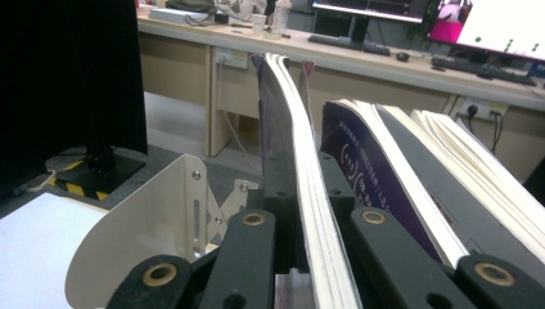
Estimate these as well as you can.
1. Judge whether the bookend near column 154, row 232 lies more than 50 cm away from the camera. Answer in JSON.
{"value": false}
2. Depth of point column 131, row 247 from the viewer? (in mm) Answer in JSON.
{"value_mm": 230}
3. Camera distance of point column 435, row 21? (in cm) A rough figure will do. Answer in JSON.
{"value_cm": 143}
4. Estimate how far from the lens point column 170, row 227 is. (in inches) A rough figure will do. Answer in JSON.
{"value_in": 11}
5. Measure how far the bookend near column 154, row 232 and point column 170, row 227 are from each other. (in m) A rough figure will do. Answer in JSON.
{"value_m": 0.03}
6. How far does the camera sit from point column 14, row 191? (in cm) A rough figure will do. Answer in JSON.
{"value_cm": 124}
